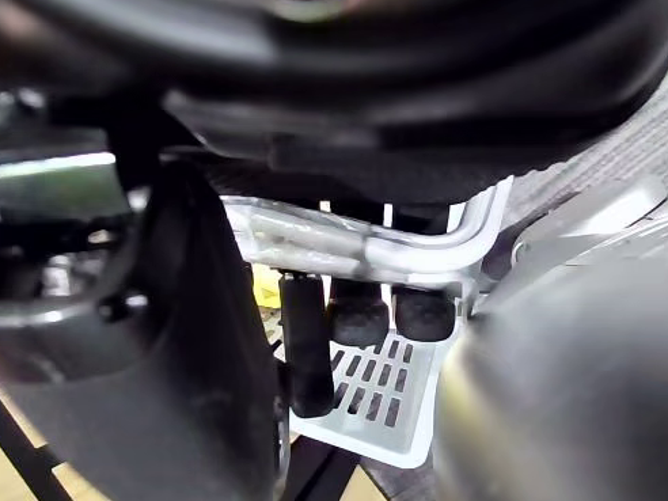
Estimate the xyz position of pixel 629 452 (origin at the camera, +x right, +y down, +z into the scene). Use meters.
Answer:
(0.066, 0.045, 0.085)

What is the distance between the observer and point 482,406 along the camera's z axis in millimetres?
139

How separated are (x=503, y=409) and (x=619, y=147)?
22.67 inches

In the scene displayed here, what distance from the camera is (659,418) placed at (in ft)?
0.224

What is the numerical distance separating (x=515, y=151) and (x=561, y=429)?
0.312ft

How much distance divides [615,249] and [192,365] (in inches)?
6.80

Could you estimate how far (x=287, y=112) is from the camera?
4.8 centimetres

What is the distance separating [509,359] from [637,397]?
70mm

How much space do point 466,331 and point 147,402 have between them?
0.106 m

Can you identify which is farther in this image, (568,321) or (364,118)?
(568,321)

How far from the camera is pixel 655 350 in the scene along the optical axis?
81 mm

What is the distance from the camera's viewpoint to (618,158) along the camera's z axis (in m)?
0.552

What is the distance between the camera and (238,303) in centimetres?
5.8

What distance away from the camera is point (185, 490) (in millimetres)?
61

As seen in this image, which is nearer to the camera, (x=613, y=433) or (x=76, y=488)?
(x=613, y=433)

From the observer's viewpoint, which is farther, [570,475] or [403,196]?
[570,475]

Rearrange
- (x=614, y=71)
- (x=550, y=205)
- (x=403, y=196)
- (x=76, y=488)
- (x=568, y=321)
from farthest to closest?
(x=550, y=205) → (x=76, y=488) → (x=568, y=321) → (x=403, y=196) → (x=614, y=71)

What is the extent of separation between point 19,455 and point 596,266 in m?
0.290

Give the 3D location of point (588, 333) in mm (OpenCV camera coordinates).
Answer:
(77, 25, 117)

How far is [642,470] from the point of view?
63 millimetres

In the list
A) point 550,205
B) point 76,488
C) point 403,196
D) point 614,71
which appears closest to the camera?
point 614,71

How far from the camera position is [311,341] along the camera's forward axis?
105 millimetres

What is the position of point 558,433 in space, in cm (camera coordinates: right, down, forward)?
(6.4, 5.2, 11.0)
